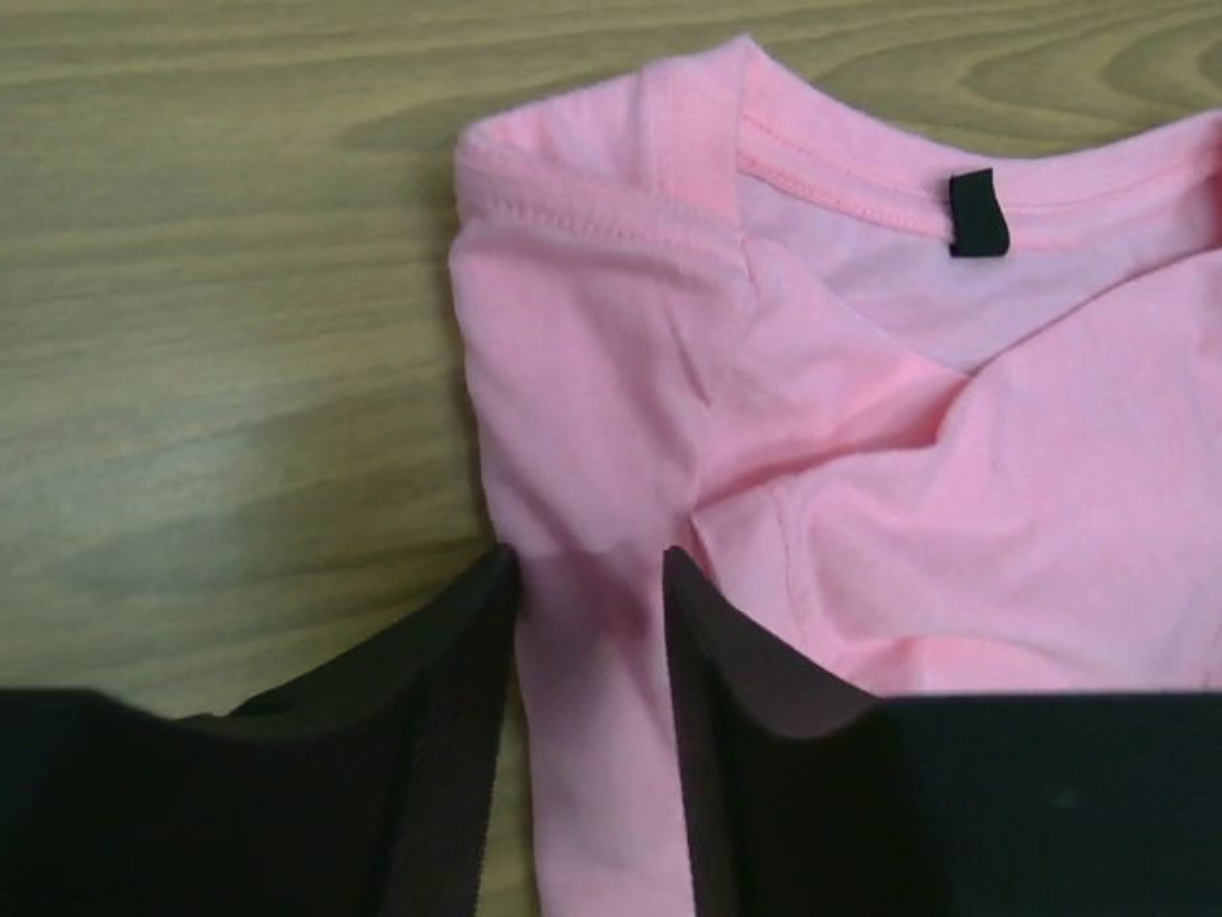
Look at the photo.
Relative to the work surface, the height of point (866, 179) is 0.00 metres.
